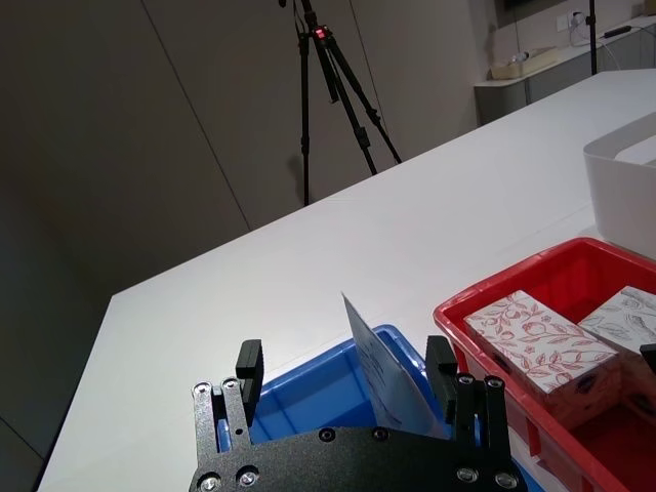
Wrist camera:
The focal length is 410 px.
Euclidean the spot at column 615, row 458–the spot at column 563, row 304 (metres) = 0.16
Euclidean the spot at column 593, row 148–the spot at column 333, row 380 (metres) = 0.42
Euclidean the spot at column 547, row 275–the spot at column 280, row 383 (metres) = 0.29
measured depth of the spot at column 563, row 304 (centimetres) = 42
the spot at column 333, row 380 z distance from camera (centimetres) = 39
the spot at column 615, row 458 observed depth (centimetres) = 30
